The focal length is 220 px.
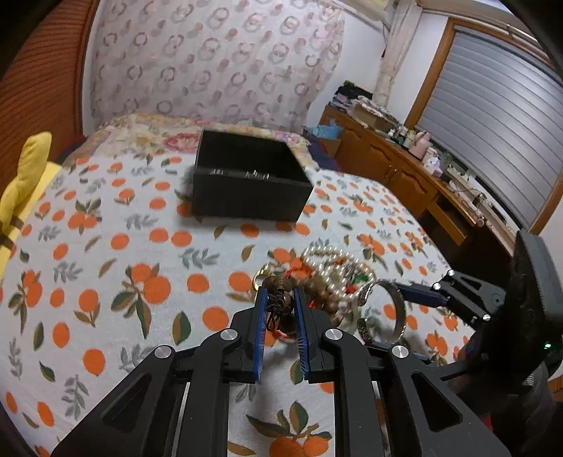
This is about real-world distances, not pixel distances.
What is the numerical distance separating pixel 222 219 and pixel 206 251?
0.05 metres

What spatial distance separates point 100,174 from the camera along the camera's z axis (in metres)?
0.22

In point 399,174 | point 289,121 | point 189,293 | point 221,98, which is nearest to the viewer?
point 189,293

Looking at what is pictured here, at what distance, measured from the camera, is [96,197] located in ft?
0.63

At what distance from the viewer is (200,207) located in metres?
0.22

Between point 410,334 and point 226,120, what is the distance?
2.16 metres

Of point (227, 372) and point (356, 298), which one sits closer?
point (227, 372)

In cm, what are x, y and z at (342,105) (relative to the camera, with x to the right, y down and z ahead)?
(62.7, -136.4, 184.8)

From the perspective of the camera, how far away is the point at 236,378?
0.220 ft

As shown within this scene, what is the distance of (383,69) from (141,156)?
93.09 inches

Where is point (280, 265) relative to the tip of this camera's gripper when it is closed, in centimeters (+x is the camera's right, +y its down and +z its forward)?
(-0.1, -0.9, 8.5)

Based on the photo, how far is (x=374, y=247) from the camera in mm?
292

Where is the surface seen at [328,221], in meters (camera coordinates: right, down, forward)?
(0.066, -0.024, 0.297)

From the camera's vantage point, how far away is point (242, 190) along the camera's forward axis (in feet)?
0.70

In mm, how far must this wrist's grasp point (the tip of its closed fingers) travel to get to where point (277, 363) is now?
62

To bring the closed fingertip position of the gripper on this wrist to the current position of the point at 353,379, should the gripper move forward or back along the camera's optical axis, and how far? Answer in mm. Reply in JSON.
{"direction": "back", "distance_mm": 75}

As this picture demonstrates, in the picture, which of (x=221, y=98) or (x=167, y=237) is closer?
(x=167, y=237)

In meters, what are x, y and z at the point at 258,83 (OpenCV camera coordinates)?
(-0.215, -1.452, 1.635)

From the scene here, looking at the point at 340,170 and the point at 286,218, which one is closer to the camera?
the point at 286,218

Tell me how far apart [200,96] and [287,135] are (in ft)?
3.25

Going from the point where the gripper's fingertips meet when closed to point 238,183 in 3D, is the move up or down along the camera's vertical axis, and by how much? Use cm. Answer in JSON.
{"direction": "up", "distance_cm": 9.0}

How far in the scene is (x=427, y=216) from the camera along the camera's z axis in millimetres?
1238

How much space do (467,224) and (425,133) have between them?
808mm

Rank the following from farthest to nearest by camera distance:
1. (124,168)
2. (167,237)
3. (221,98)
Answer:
(221,98) → (124,168) → (167,237)

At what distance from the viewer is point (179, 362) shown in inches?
2.65

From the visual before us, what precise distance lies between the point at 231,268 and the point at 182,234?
6.2 cm

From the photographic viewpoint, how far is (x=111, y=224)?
0.577ft
